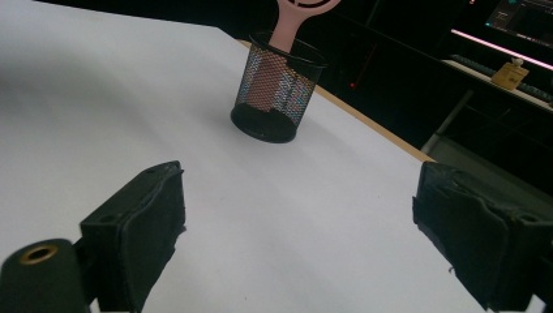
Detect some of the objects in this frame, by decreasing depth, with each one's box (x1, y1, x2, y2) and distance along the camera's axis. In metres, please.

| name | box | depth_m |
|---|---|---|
| computer monitor | [451, 0, 553, 70] | 1.237 |
| black mesh pen holder | [231, 33, 326, 143] | 0.287 |
| pink plastic handheld fan | [248, 0, 340, 112] | 0.286 |

